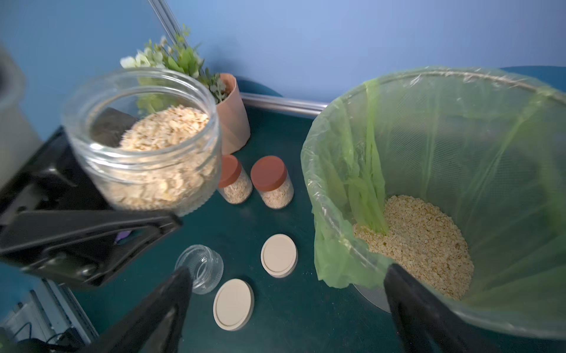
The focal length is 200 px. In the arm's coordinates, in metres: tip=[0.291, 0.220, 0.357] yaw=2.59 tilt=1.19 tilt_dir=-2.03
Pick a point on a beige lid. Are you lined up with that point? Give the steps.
Beige lid: pixel (280, 249)
Spot straight below the gripper: (327, 331)
Gap right in the image ≈ -0.086 m
Gap up in the image ≈ 0.134 m
Image right, in the arm's axes = (cos(yaw), sin(yaw)) = (cos(2.59), sin(2.59)) = (-0.852, 0.524)
Image up, in the arm's axes = (-sin(yaw), cos(yaw)) = (-0.524, -0.852)
Move = gap right × image right + gap up × image up = -0.086 × (-0.852, 0.524) + 0.134 × (-0.524, -0.852) = (0.003, -0.159) m
New position = tip + move = (0.291, 0.220) + (0.003, -0.159) = (0.294, 0.061) m
Length of the move = √(0.003² + (-0.159)²) = 0.159 m
Lined up (within 0.02 m)? 0.159 ≥ 0.02, so no
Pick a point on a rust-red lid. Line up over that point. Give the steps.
Rust-red lid: pixel (268, 169)
Spot straight below the gripper: (327, 331)
Gap right in the image ≈ -0.091 m
Gap up in the image ≈ 0.266 m
Image right, in the arm's axes = (cos(yaw), sin(yaw)) = (cos(2.59), sin(2.59)) = (-0.852, 0.524)
Image up, in the arm's axes = (-sin(yaw), cos(yaw)) = (-0.524, -0.852)
Move = gap right × image right + gap up × image up = -0.091 × (-0.852, 0.524) + 0.266 × (-0.524, -0.852) = (-0.062, -0.274) m
New position = tip + move = (0.291, 0.220) + (-0.062, -0.274) = (0.229, -0.054) m
Length of the move = √((-0.062)² + (-0.274)²) = 0.281 m
Lined up to begin with (within 0.02 m)? 0.281 ≥ 0.02, so no
